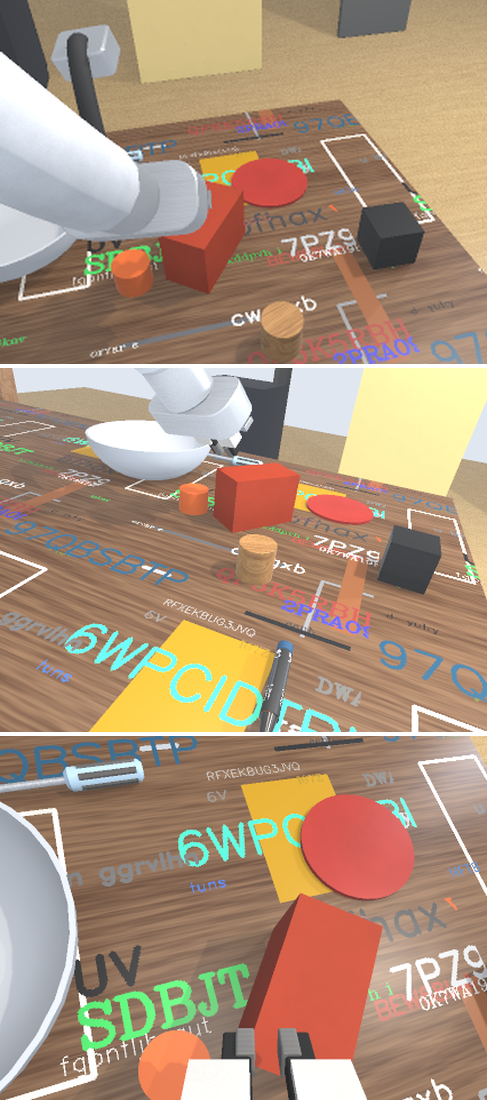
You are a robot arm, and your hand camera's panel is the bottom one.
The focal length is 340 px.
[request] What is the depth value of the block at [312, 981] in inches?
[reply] Roughly 6.8 inches.
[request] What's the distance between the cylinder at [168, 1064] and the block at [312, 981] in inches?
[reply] It comes to 3.5 inches.
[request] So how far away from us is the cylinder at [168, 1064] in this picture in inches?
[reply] I'd estimate 7.2 inches.
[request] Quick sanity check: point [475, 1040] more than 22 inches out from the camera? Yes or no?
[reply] no
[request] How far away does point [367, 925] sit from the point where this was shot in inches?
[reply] It's about 7.4 inches away.
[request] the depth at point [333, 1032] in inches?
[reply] It's about 6.5 inches away.
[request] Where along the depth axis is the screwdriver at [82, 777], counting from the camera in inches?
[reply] 9.9 inches or so.
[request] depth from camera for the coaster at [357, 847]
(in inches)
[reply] I'd say 11.1 inches.
